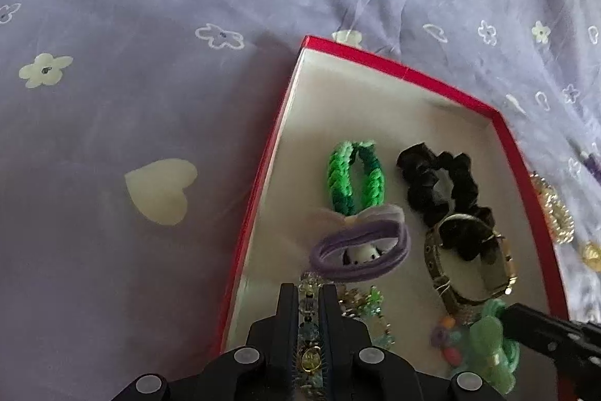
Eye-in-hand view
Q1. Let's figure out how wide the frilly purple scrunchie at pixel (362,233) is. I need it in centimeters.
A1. About 2.7 centimeters.

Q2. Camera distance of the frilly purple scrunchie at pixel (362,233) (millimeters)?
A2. 150 millimeters from the camera.

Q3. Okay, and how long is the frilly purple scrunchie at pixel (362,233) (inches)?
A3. Roughly 1.9 inches at its longest.

